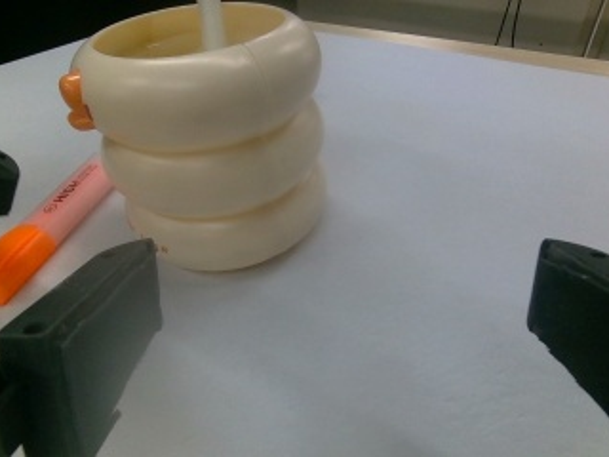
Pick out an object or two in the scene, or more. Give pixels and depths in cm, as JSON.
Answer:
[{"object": "highlighter", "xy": [37, 235], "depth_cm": 20.8}, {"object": "holder", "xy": [212, 143], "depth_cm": 14.9}]

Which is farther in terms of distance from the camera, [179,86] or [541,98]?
[541,98]

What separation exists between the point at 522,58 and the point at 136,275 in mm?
482

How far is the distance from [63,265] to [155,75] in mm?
123

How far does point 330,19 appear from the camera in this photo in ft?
5.163

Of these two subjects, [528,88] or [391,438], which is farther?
[528,88]

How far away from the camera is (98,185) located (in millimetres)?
245

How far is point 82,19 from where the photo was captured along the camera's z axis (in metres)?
0.761

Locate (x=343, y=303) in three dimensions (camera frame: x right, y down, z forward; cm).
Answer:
(1.7, 3.2, 17.8)

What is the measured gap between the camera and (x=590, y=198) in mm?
218

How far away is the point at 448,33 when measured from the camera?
1383 millimetres

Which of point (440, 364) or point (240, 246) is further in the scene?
point (240, 246)

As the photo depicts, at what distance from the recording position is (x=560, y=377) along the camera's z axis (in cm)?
14.6

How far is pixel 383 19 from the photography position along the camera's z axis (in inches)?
57.91

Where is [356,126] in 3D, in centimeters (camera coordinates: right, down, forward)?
(3.7, -7.3, 29.6)

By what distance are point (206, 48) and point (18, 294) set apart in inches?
5.78

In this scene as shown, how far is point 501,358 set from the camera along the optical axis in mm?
154

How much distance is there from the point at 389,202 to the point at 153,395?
14.9 cm
